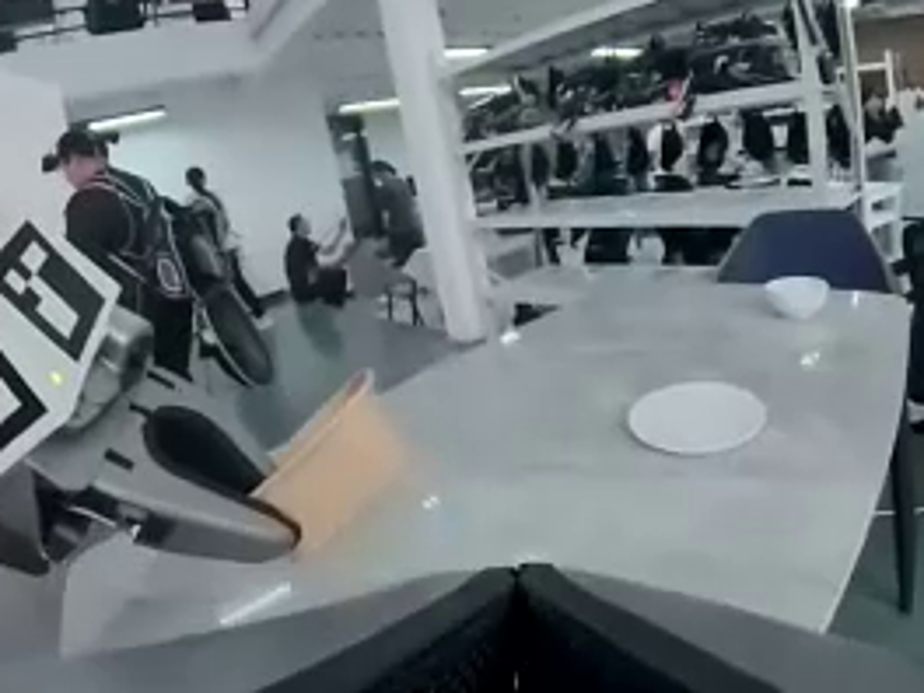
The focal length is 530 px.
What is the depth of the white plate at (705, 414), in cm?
60.8
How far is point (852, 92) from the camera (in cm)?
179.7
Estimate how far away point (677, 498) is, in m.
0.465
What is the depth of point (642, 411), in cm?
62.3
